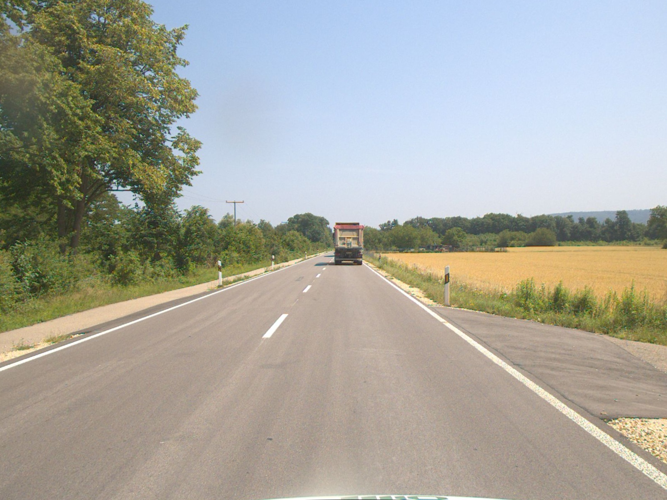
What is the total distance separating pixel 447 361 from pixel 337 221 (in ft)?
194

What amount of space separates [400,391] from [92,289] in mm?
20718

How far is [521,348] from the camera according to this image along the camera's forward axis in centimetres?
1034

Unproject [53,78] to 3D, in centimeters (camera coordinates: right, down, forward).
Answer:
(-926, -541, 2264)

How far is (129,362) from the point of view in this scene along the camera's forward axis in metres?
9.50

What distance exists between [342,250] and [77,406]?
2057 inches

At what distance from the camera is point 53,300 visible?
70.4 ft

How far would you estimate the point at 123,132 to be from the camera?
109 feet

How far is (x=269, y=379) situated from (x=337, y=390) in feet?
3.17

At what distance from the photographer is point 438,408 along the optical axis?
6479mm

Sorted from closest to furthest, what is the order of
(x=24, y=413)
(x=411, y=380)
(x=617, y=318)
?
(x=24, y=413)
(x=411, y=380)
(x=617, y=318)

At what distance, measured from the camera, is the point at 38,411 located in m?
6.68

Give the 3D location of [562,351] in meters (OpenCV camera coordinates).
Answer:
(3.65, 1.54, 10.61)

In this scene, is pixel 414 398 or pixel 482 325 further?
pixel 482 325

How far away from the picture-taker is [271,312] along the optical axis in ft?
52.4

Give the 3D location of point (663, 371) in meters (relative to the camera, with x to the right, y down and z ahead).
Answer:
(4.98, 1.75, 9.97)

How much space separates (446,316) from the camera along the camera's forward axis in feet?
48.9

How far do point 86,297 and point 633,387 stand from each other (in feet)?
64.6

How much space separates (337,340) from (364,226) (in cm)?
4790

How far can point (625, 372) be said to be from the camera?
30.7 feet

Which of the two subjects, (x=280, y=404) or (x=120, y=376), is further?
(x=120, y=376)

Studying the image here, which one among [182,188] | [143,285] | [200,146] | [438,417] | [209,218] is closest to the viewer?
[438,417]

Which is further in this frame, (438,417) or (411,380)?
(411,380)
